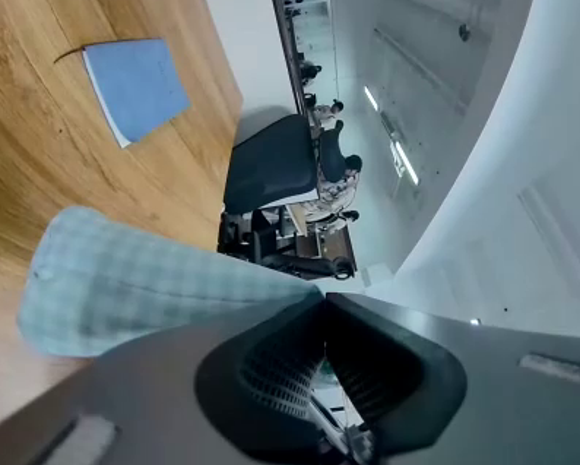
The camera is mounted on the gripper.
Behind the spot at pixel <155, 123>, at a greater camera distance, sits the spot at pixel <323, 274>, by 1.39 metres.
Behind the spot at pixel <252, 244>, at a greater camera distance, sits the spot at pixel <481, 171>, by 0.21 metres.
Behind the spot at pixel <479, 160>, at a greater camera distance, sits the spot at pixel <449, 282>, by 2.48 metres.
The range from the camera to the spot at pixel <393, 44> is 3.22 metres.
